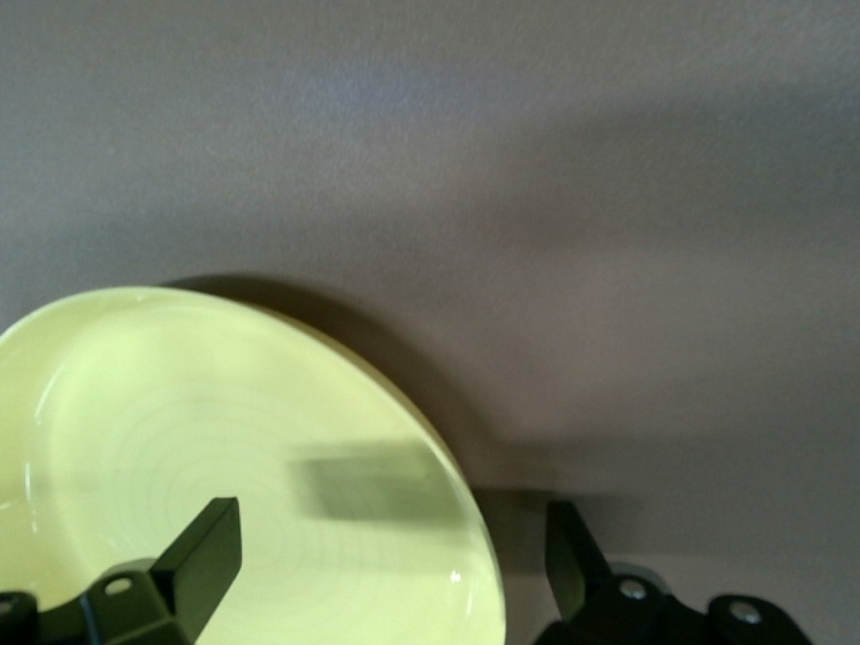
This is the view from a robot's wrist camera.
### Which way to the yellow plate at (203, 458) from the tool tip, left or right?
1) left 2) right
1

